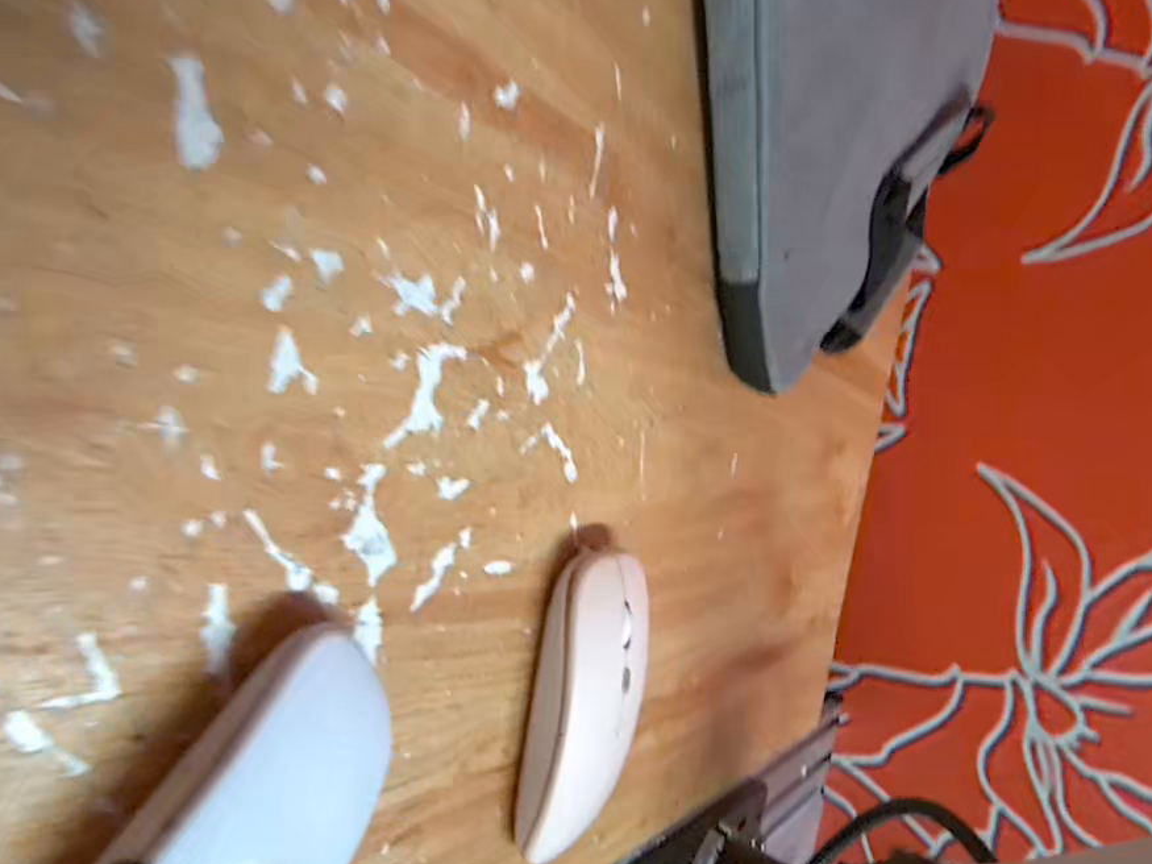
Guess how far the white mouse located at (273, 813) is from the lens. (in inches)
roughly 7.6in
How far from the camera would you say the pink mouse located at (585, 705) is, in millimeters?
roughly 310mm
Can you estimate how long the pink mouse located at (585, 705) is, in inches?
roughly 4.4in
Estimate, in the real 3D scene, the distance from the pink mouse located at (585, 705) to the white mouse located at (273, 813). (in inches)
roughly 5.6in
